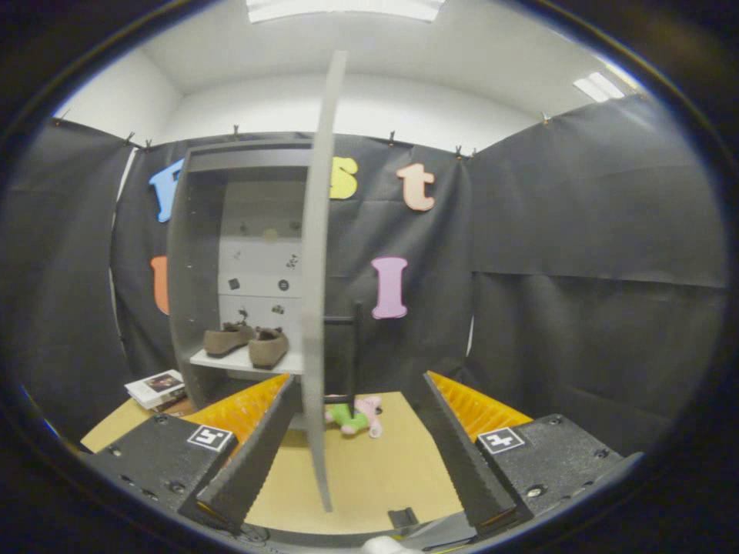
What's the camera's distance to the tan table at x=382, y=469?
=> ~46.6 centimeters.
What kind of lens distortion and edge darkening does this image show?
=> The image has a wide fisheye look with curved lines and dark, rounded corners.
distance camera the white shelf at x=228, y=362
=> ~52.1 centimeters.
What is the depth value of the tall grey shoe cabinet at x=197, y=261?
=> ~59.4 centimeters.
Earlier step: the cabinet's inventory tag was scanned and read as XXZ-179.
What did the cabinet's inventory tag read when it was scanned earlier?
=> The cabinet's inventory tag read XXZ-179.
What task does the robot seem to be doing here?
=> Handling shoes at an open cabinet
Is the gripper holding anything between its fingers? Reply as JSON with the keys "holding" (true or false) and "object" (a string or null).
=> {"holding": false, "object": null}
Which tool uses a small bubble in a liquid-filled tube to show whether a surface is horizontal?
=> A spirit level
